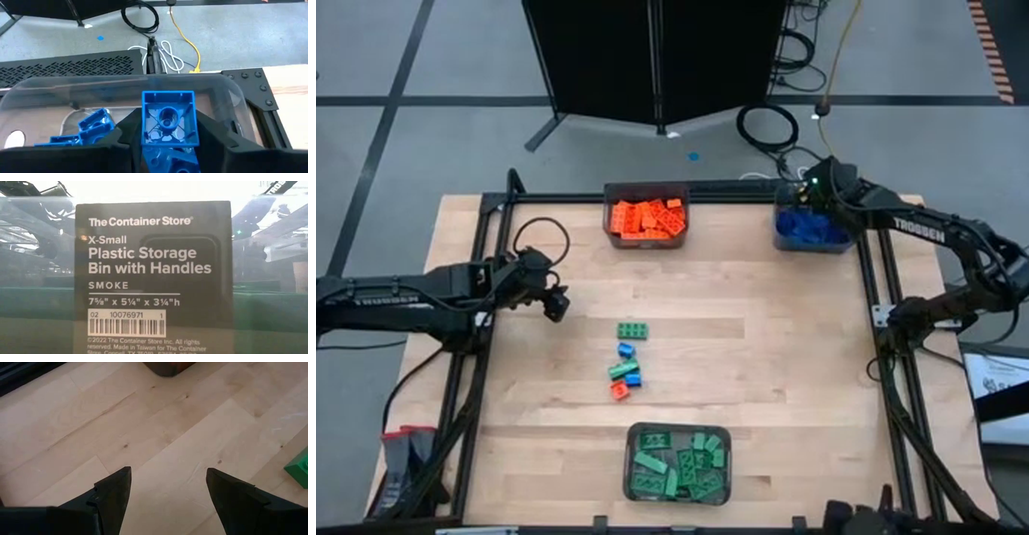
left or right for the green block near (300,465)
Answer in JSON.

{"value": "right"}

